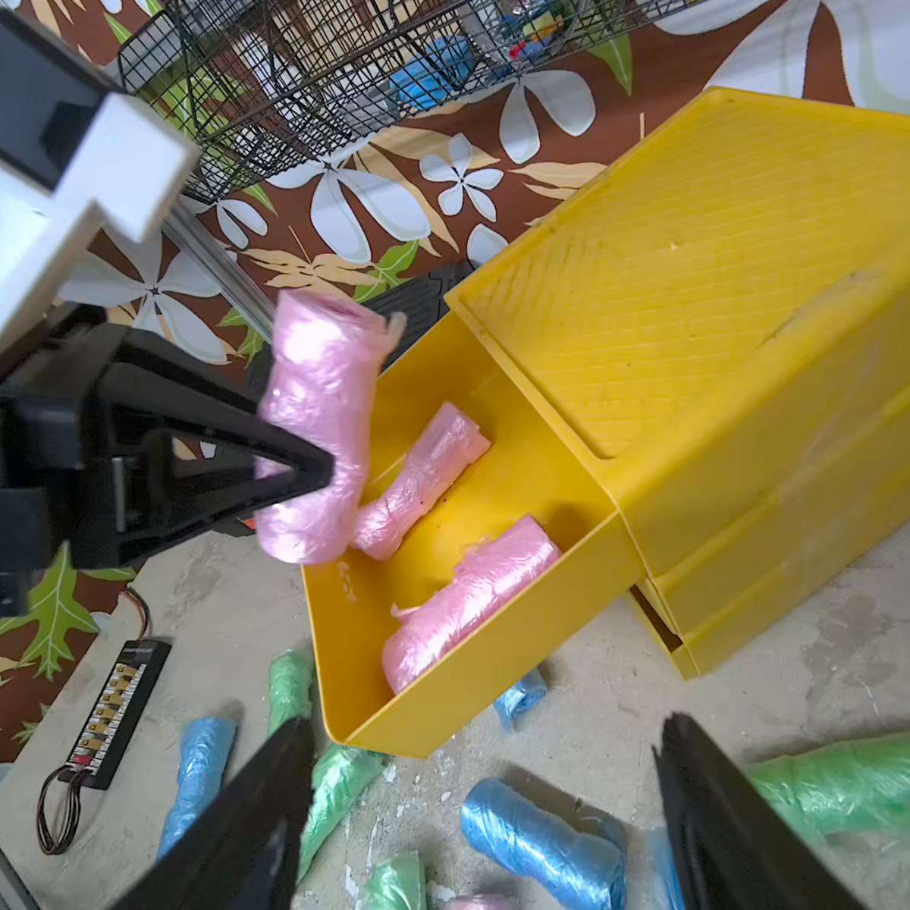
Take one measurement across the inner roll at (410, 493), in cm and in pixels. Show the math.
Real span ≈ 9.9 cm
Endpoints: (364, 551), (471, 419)
Span in the image = √((471 - 364)² + (551 - 419)²) = 170 px
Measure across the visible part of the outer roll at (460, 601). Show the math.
Real span ≈ 9.7 cm
Endpoints: (383, 666), (544, 531)
Span in the image = √((544 - 383)² + (666 - 531)²) = 210 px
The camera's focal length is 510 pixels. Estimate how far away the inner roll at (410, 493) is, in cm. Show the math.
Depth = focal length · real span / span in the image = 510 · 9.9 / 170 = 29.7 cm
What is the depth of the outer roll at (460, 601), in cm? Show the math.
Depth = focal length · real span / span in the image = 510 · 9.7 / 210 = 23.6 cm
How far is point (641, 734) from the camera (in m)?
0.341
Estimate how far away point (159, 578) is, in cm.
69.0
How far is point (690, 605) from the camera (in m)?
0.261
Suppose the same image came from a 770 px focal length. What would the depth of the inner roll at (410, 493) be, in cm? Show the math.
Depth = focal length · real span / span in the image = 770 · 9.9 / 170 = 44.8 cm
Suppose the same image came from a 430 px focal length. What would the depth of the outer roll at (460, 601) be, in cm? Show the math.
Depth = focal length · real span / span in the image = 430 · 9.7 / 210 = 19.9 cm
